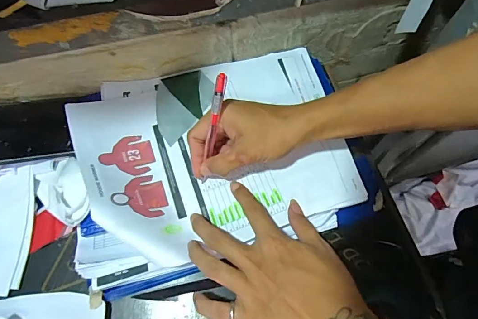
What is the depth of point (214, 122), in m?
0.378
